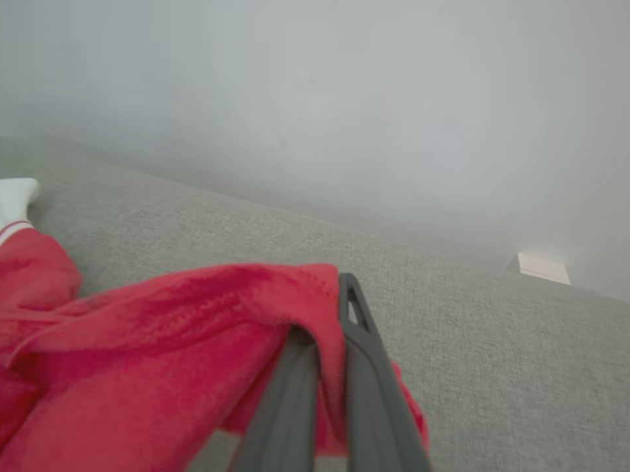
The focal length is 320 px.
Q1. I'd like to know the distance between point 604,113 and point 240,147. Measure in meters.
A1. 0.463 m

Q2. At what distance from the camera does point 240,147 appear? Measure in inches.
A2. 19.7 in

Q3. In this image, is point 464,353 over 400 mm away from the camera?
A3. No

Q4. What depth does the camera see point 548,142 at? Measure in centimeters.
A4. 35.9 cm

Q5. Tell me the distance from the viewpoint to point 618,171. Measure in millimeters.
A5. 358 mm

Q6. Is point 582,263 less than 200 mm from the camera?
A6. No

